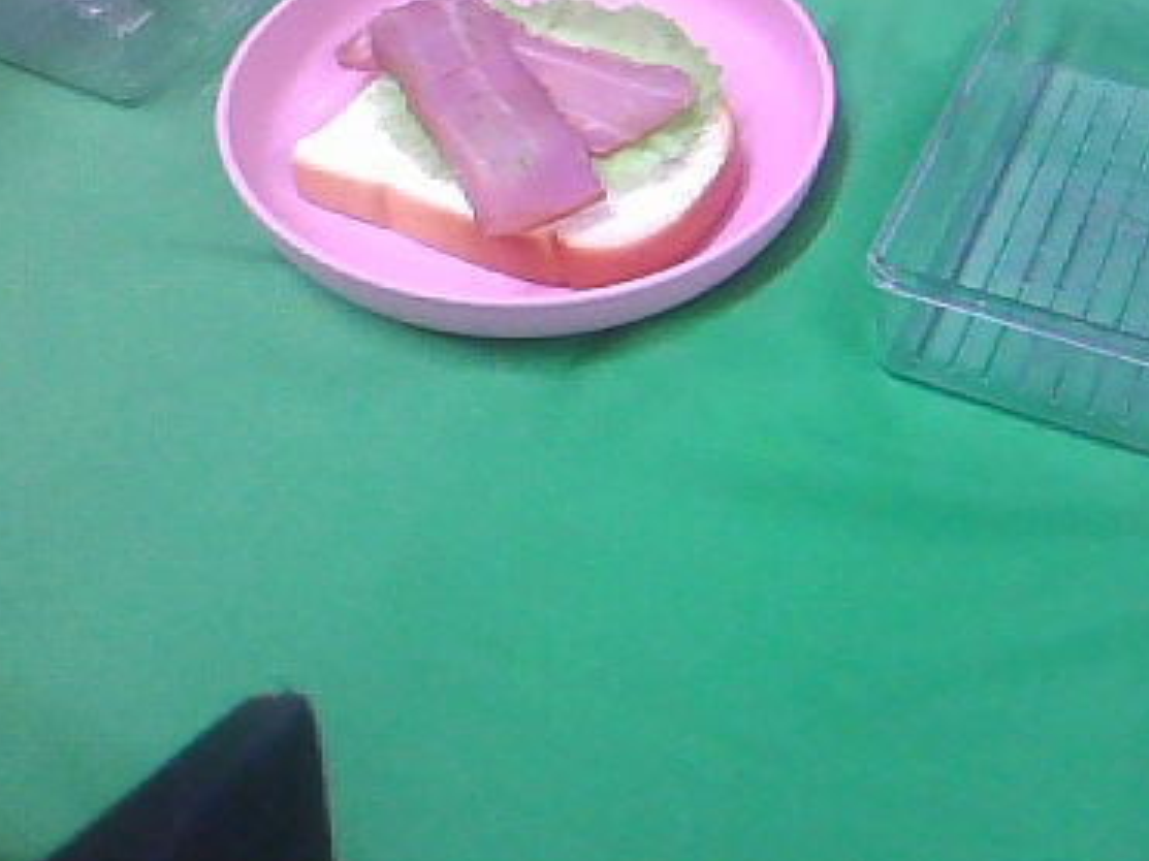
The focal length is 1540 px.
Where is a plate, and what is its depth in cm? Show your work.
Position in the image: (286, 88)
Opposite edges: (218, 125), (831, 125)
Span in the image = 831 - 218 = 613 px
Physical span ~ 20.2 cm
Depth = focal length * physical span / span in the image = 1540 * 20.2 / 613 = 50.7 cm
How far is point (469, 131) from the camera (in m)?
0.491
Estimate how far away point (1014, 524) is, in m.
0.438
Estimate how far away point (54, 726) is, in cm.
39.8
